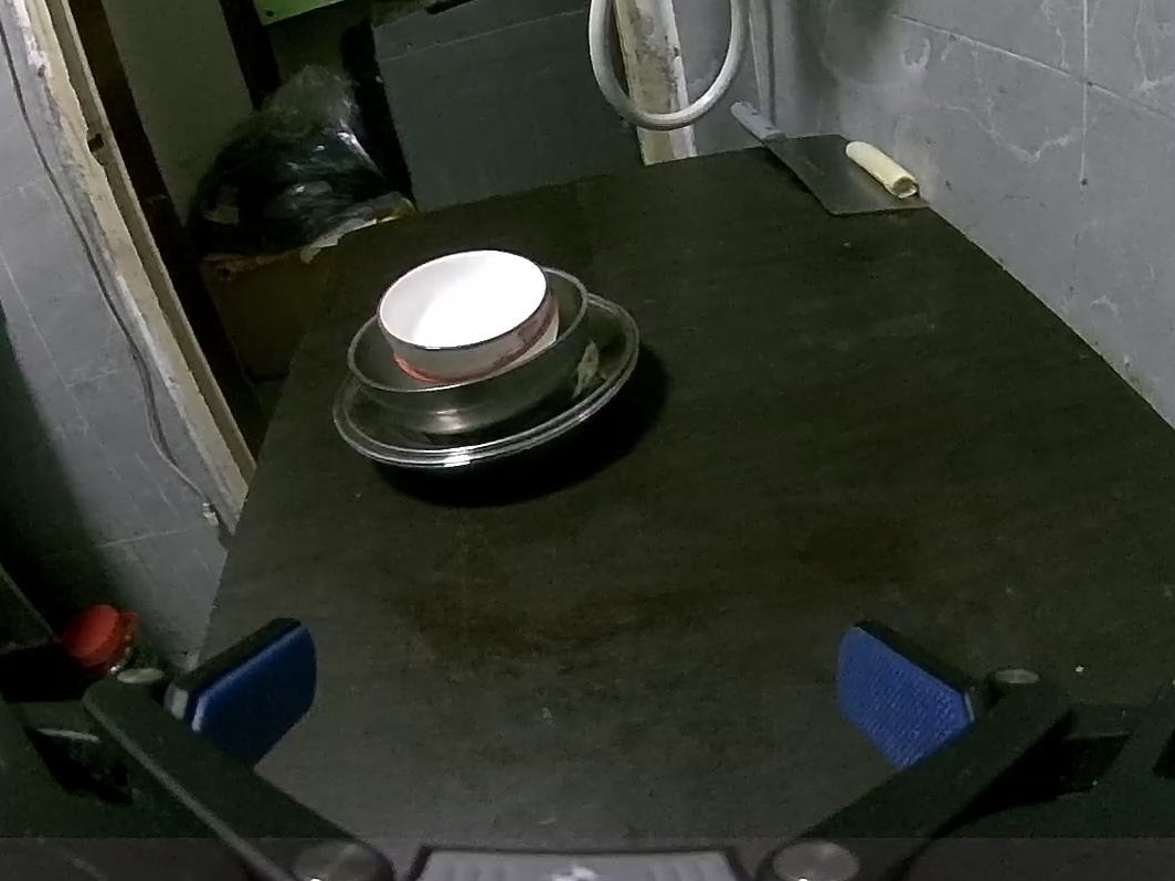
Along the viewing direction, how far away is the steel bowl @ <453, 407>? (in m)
The camera is 0.392 meters from the steel bowl @ <453, 407>.
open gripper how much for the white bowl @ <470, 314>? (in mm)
It measures about 86 millimeters.
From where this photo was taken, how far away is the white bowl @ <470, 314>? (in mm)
405 millimeters, roughly.
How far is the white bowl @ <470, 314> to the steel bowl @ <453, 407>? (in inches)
It's about 1.9 inches.
